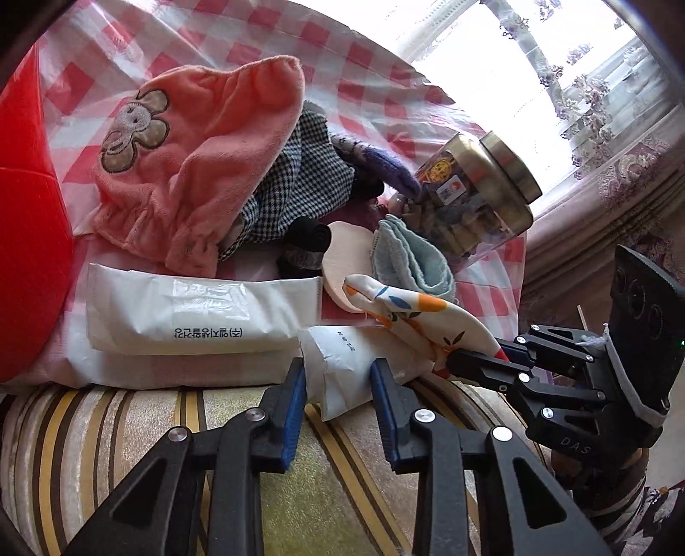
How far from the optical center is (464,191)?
0.224 meters

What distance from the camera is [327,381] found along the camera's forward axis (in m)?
0.106

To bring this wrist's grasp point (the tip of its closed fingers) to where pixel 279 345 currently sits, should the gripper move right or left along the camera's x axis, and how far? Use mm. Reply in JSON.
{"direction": "left", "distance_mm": 33}

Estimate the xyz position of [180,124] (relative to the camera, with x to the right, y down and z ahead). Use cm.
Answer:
(-11.0, -11.9, 13.1)

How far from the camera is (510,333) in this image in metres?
0.387

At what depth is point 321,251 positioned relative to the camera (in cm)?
17.3

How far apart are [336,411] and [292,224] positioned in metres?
0.123

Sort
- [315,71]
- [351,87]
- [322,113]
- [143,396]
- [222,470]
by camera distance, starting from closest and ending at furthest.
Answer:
[222,470], [143,396], [322,113], [315,71], [351,87]

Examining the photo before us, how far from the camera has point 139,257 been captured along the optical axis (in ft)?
0.428

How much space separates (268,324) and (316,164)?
0.134 m

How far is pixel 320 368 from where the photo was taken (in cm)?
10.6

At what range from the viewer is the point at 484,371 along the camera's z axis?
0.428 feet

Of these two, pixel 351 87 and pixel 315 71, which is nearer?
pixel 315 71

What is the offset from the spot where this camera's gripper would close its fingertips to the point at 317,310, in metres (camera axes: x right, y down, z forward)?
(-0.012, -0.025, 0.029)

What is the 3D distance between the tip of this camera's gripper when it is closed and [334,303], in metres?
0.073

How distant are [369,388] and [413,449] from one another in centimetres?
5.0

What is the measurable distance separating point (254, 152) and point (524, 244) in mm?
540

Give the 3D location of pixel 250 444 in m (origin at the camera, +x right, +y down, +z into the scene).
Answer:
(-0.026, 0.044, 0.066)

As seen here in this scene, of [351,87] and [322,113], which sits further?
[351,87]

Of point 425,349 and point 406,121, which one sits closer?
point 425,349

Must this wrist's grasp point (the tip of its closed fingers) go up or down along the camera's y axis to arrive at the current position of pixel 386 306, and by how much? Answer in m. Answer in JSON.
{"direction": "up", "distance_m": 0.029}

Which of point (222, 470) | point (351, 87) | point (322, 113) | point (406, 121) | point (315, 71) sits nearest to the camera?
point (222, 470)

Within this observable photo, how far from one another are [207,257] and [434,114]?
2.016 ft

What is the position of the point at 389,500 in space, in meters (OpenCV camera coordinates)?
(0.024, 0.094, 0.092)

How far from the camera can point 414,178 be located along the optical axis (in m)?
0.236

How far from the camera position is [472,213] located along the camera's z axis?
0.241 meters

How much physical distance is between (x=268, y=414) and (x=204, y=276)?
9.8cm
